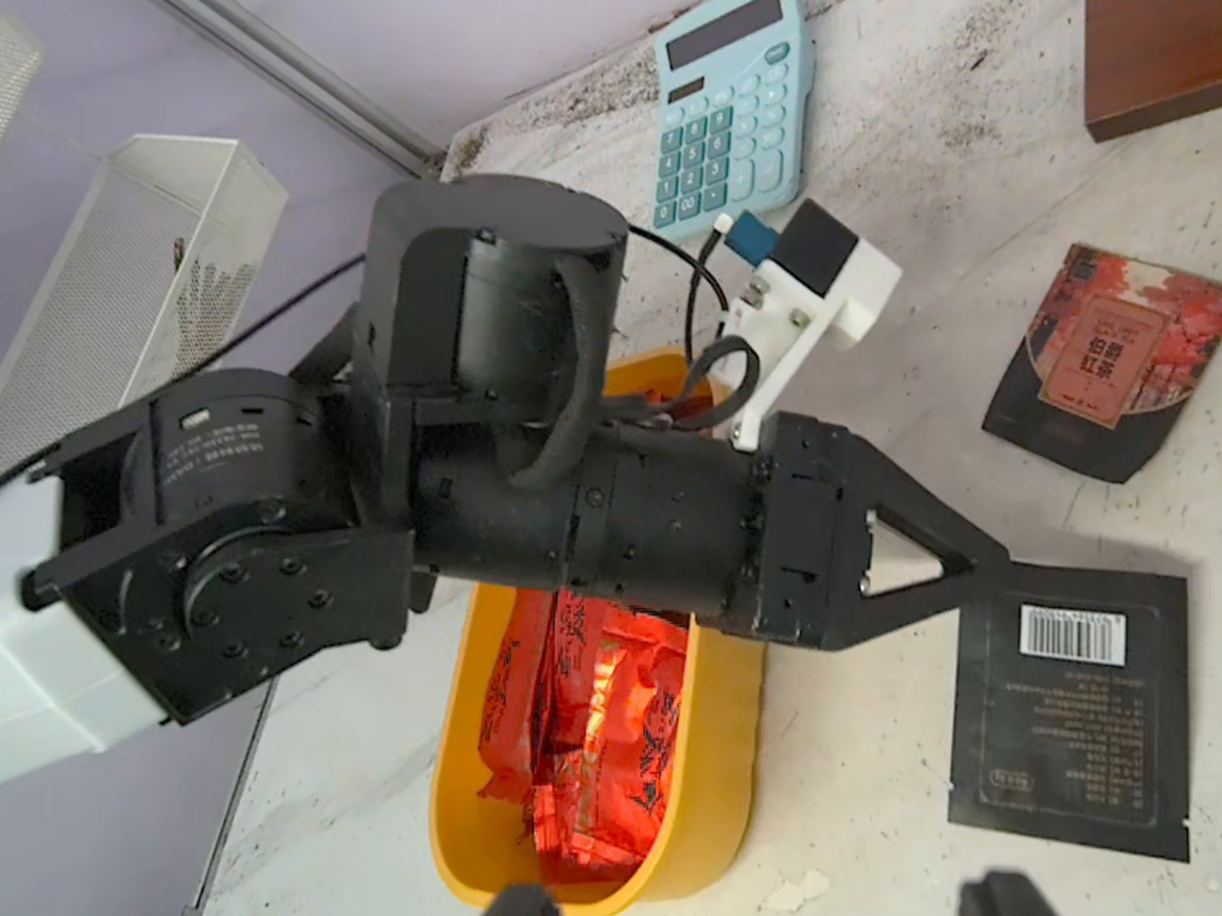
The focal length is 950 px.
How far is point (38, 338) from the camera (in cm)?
68.2
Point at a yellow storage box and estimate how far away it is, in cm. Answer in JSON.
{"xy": [470, 848], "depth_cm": 45.1}
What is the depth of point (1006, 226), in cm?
46.3
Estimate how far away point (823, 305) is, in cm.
34.1
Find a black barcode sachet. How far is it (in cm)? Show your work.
Position in the image: (1070, 719)
Edges: (954, 707), (1187, 718)
Size in the image = sqrt((1187 - 954)^2 + (718 - 707)^2) = 233 px
Physical size ≈ 8.7 cm
Distance from the camera = focal length * physical size / size in the image = 950 * 8.7 / 233 = 35.5 cm
